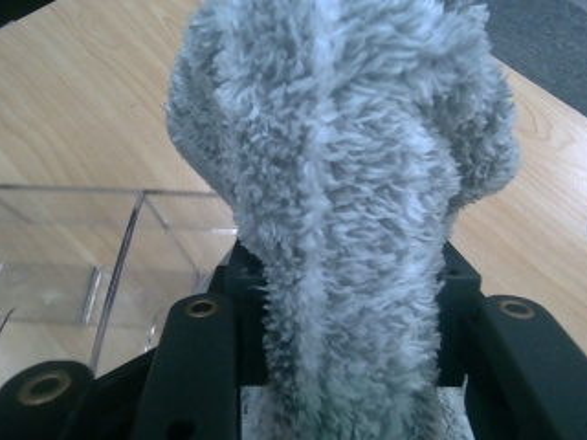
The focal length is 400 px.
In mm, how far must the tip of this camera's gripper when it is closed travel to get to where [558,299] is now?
256

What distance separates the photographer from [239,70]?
2.67 inches

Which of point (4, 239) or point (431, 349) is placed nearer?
point (431, 349)

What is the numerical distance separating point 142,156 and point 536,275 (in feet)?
1.08

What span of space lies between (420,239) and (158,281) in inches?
10.30

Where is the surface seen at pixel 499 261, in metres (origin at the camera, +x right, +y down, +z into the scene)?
(0.156, 0.031, 0.298)

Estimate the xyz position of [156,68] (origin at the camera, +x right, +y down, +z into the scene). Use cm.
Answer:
(-13.2, -14.6, 38.4)

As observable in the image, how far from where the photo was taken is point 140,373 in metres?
0.07

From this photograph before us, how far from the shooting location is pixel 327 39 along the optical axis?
64mm

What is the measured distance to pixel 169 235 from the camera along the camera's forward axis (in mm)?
310

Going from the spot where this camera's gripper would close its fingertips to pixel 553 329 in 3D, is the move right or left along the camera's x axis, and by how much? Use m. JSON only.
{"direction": "right", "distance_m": 0.033}

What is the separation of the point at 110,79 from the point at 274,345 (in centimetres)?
38.1

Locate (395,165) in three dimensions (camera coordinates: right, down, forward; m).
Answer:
(0.017, -0.009, 0.067)

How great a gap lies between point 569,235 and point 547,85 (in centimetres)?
114.4

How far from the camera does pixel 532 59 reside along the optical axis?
1.25 m

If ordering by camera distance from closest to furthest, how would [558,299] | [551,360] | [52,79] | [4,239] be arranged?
1. [551,360]
2. [558,299]
3. [4,239]
4. [52,79]

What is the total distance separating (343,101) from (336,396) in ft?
0.17

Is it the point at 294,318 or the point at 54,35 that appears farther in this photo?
the point at 54,35

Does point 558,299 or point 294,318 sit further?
point 558,299

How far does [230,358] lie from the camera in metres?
0.06

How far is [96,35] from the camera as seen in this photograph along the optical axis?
0.40 metres

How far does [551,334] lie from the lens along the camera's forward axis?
64mm

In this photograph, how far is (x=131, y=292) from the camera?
294 mm

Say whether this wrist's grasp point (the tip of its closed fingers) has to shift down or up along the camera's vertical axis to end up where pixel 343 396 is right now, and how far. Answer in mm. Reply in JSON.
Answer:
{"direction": "down", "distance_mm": 26}

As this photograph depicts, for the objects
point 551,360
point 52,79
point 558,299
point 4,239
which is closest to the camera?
point 551,360

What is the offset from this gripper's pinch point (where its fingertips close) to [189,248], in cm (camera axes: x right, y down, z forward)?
(-8.9, 1.5, 19.4)

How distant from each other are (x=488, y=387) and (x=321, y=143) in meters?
0.05
